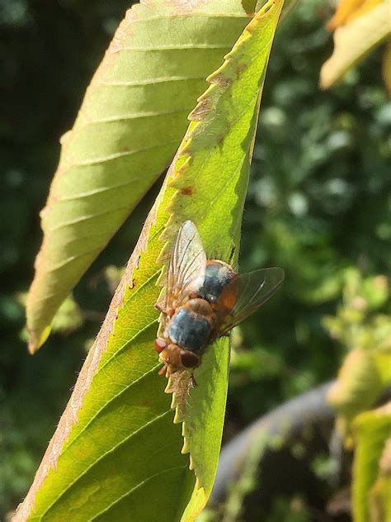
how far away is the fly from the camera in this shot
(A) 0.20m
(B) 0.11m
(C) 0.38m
B
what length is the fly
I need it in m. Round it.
0.01m
